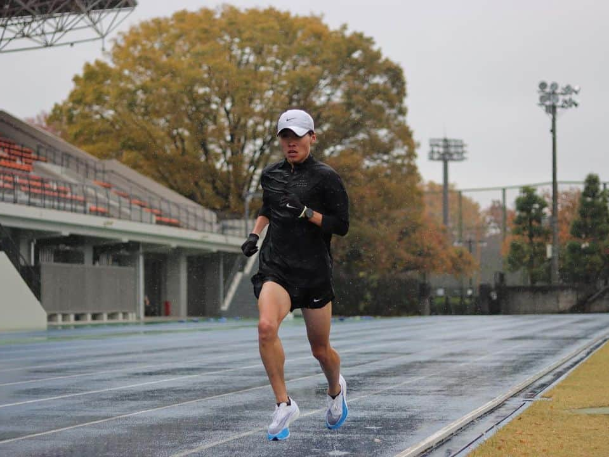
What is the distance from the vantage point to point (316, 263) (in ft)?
26.0

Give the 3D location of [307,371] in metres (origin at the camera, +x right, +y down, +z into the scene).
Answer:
(0.05, 2.06, 15.85)

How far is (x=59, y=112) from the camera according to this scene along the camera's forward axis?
218 feet

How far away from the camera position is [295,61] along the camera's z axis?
6050cm

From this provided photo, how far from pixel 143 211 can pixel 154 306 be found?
5.33 metres

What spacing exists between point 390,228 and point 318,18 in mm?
12763

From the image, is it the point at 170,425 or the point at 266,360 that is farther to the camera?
the point at 170,425

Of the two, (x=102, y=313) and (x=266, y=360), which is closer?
(x=266, y=360)

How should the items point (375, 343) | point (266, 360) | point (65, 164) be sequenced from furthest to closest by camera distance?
point (65, 164), point (375, 343), point (266, 360)

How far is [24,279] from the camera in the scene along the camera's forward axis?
123 feet

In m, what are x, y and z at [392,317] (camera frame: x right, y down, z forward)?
(4.79, 4.79, 59.69)

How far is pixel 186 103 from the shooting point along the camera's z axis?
59.0 metres

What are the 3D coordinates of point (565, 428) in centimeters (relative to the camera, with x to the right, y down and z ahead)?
(213, 163, 900)

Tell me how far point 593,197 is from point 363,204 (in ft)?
62.2

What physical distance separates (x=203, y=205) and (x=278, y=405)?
5520 cm

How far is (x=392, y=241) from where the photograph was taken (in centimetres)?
6100

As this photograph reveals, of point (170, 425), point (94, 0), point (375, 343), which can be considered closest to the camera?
point (170, 425)

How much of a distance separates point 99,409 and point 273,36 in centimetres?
5022

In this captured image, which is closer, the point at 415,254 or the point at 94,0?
the point at 94,0

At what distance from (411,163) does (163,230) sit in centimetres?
2058

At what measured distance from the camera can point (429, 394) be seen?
1222cm

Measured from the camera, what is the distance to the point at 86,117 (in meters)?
62.2

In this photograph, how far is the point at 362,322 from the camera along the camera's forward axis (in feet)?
155
